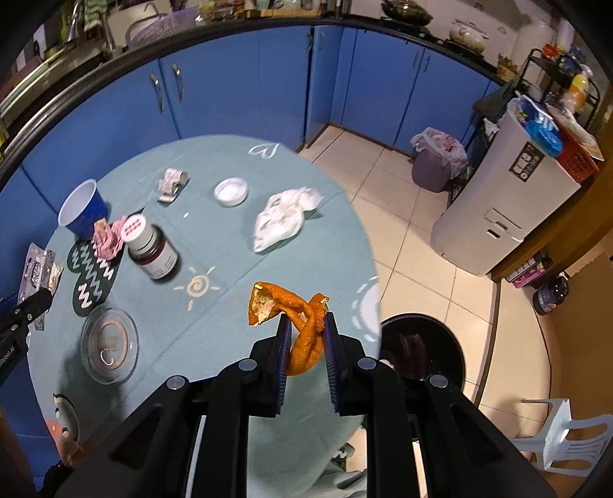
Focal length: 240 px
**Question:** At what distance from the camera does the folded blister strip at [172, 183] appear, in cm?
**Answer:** 26.2

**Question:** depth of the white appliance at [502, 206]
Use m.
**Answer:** 0.621

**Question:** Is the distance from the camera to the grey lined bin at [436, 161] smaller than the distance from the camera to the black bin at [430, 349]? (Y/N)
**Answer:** N

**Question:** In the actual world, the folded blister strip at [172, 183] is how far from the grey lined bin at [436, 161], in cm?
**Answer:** 121.3

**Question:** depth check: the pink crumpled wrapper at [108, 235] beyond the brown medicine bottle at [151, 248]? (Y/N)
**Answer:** Y

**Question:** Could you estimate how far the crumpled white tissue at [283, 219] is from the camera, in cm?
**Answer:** 23.9

